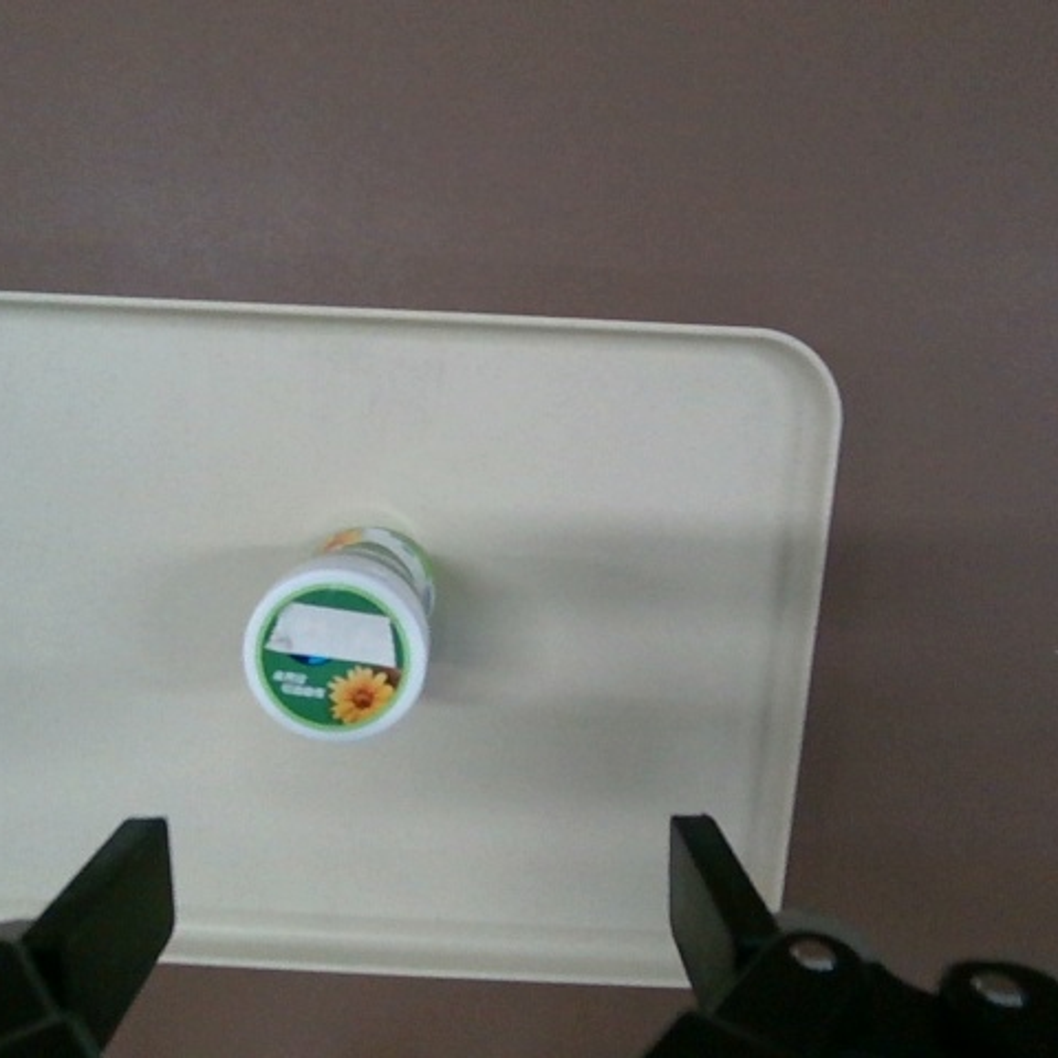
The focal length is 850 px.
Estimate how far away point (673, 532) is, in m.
0.33
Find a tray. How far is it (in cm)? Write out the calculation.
Pixel: (67, 486)
Edges: (293, 966), (324, 310)
Apparent size = sqrt((324 - 293)**2 + (966 - 310)**2) = 657 px
Real size ~ 27.2 cm
Distance = focal length * real size / apparent size = 850 * 27.2 / 657 = 35.2 cm
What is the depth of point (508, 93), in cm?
30.4
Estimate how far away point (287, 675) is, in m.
0.25
